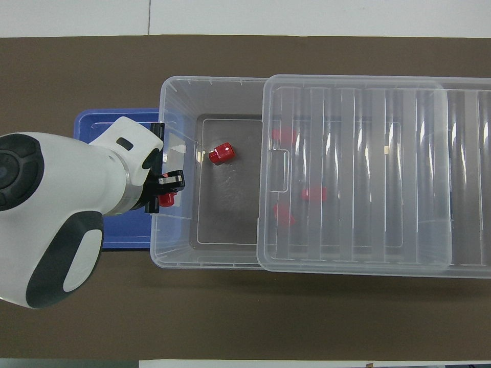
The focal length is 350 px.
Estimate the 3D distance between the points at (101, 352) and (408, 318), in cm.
71.8
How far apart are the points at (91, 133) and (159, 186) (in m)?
0.464
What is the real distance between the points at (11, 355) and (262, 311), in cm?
58.7
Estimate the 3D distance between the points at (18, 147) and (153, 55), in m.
0.664
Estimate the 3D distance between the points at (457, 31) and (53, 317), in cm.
120.9
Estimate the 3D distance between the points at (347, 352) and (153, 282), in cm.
48.1
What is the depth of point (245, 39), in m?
0.891
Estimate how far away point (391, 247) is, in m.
0.674
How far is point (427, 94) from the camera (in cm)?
70.7
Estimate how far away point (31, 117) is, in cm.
88.2
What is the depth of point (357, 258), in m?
0.668
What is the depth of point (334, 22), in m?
0.908
